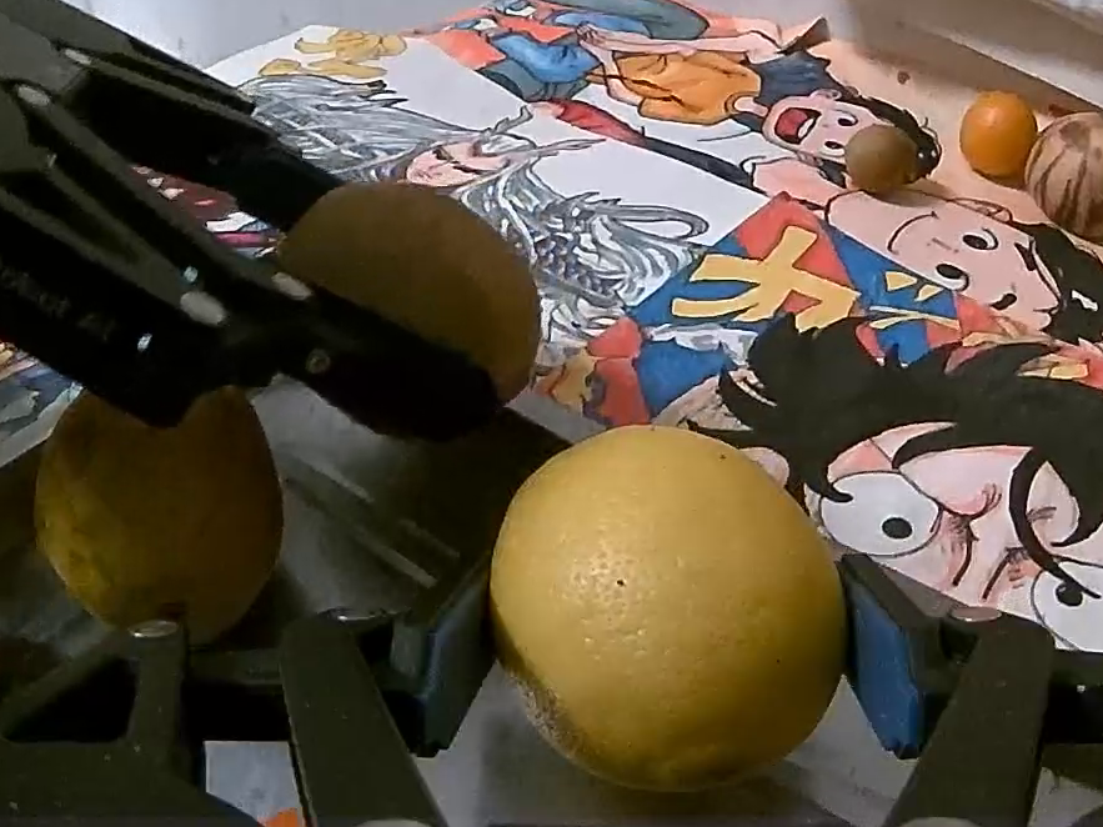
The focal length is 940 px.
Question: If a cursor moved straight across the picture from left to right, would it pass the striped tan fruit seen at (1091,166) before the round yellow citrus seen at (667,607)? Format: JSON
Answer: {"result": "no"}

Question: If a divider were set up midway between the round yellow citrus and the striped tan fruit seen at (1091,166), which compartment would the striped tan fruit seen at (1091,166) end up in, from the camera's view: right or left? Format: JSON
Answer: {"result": "right"}

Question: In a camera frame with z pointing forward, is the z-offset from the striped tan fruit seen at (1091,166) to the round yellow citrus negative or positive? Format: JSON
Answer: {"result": "negative"}

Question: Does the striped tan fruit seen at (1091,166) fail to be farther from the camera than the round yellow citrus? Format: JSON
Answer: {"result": "no"}

